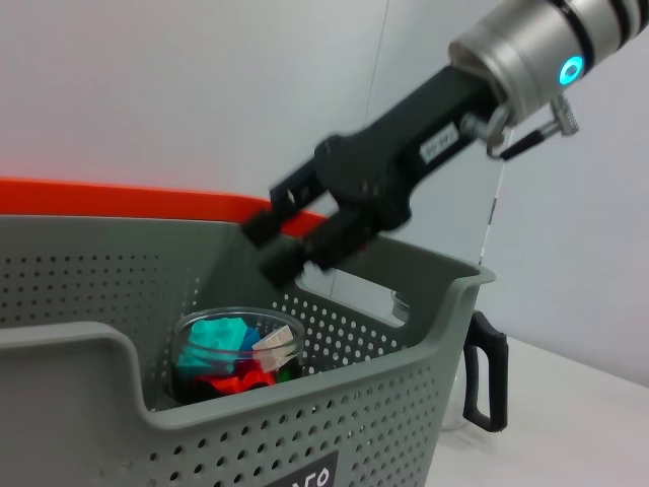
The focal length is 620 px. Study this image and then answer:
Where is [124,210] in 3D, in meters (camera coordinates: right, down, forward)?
(-0.146, -0.028, 0.466)

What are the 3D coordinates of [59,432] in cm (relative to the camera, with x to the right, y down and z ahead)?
(-7.7, 5.5, 18.5)

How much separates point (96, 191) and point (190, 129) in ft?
0.324

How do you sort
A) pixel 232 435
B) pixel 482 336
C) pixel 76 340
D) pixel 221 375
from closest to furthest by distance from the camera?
1. pixel 76 340
2. pixel 232 435
3. pixel 221 375
4. pixel 482 336

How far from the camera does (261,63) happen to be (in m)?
0.544

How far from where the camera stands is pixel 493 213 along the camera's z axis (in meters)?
0.973

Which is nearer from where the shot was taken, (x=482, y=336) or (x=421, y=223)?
(x=482, y=336)

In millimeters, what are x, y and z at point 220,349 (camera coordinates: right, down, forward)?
(-54, 56, 339)

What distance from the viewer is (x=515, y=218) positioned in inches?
37.60

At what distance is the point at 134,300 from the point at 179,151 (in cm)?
12.6

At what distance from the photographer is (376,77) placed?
0.666 meters

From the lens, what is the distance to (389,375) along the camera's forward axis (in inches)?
12.36

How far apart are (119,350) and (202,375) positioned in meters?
0.148

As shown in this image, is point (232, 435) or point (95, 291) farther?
point (95, 291)

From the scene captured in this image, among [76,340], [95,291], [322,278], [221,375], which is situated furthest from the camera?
[322,278]

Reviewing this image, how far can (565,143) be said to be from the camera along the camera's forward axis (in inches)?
35.58

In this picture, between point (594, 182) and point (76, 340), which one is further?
point (594, 182)

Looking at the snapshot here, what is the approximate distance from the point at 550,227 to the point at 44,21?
0.749 m

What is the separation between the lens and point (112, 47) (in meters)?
0.440

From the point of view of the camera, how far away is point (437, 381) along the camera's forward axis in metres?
0.370

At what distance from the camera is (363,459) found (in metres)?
0.320

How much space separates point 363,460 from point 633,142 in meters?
0.717

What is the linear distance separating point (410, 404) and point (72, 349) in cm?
21.7
